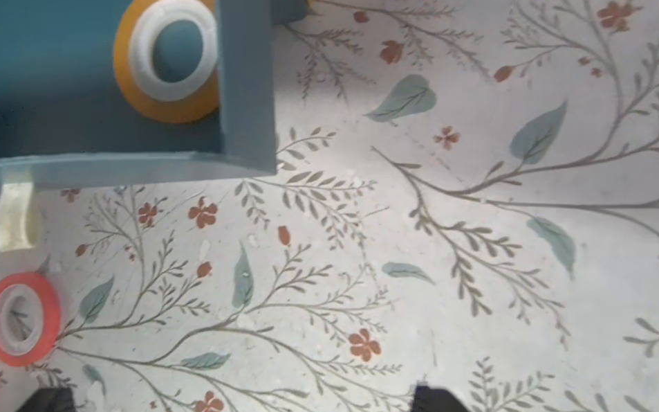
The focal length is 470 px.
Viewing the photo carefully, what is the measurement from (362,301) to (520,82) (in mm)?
125

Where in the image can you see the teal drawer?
(12, 170)

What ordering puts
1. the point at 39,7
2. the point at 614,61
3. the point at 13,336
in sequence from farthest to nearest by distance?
the point at 13,336 > the point at 614,61 > the point at 39,7

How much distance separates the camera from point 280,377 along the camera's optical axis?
25.0 centimetres

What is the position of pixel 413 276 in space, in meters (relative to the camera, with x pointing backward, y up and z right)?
(-0.243, -0.031, 0.038)

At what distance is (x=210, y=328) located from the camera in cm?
25.6

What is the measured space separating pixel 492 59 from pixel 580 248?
8.9 cm

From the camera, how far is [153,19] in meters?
0.17

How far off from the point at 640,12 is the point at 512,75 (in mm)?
57

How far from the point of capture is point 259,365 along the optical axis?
0.25 metres

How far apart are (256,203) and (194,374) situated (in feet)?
0.31

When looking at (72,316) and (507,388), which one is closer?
(507,388)

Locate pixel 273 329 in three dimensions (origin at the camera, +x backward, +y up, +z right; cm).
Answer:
(-25.2, -6.0, -3.2)

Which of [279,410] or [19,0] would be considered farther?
[279,410]

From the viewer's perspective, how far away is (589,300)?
23.3cm

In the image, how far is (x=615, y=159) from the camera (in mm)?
234

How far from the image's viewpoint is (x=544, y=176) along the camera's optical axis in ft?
0.78

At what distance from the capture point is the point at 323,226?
0.818 feet
